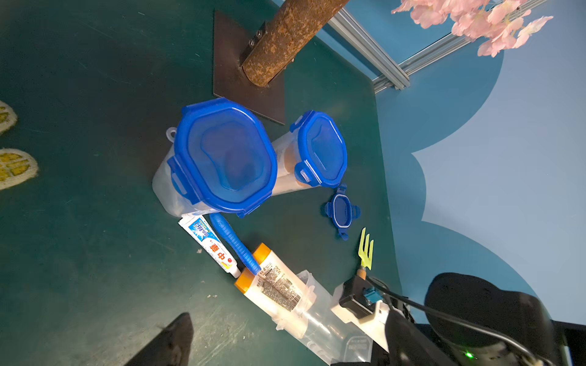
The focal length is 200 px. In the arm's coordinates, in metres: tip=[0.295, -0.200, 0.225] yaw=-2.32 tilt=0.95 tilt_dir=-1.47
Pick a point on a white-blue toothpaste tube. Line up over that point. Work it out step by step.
White-blue toothpaste tube: at (194, 224)
Spot straight below the gripper: (170, 270)
Error right in the image ≈ 0.022 m
Error up in the image ≈ 0.053 m
Image right, in the arm's axes = (cos(yaw), sin(yaw)) = (cos(-2.32), sin(-2.32)) = (-0.681, -0.732)
Image up, in the arm's axes = (-sin(yaw), cos(yaw)) = (0.732, -0.681)
Move = error right × image right + error up × image up = 0.022 × (-0.681, -0.732) + 0.053 × (0.732, -0.681) = (0.024, -0.052) m
Goal = tip + move = (0.295, -0.200) + (0.024, -0.052) = (0.319, -0.252) m
Distance to move = √(0.024² + (-0.052)²) = 0.057 m
Lined up already (within 0.02 m)? 0.057 ≥ 0.02, so no
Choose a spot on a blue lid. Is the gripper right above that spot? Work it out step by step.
Blue lid: at (222, 164)
Spot straight below the gripper: (170, 270)
Error right in the image ≈ -0.005 m (measured parallel to the ground, though from here the point appears right of the landing spot)
Error up in the image ≈ 0.087 m
Image right, in the arm's axes = (cos(yaw), sin(yaw)) = (cos(-2.32), sin(-2.32)) = (-0.681, -0.732)
Image up, in the arm's axes = (-sin(yaw), cos(yaw)) = (0.732, -0.681)
Move = error right × image right + error up × image up = -0.005 × (-0.681, -0.732) + 0.087 × (0.732, -0.681) = (0.067, -0.056) m
Goal = tip + move = (0.295, -0.200) + (0.067, -0.056) = (0.362, -0.256) m
Distance to move = √(0.067² + (-0.056)²) = 0.087 m
Lined up (within 0.02 m)? 0.087 ≥ 0.02, so no
